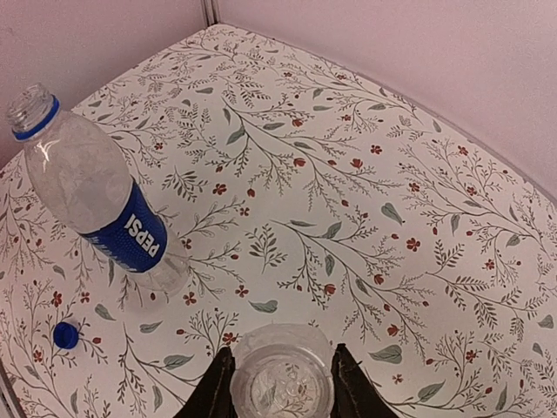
Query: Camera distance of pixel x=487, y=403?
Result: 20.8 cm
Query: Camera distance of pixel x=499, y=202?
Result: 33.6 cm
Query: Camera distance of pixel x=345, y=236?
Result: 31.8 cm
Query: Camera distance of pixel x=505, y=235?
Result: 30.9 cm
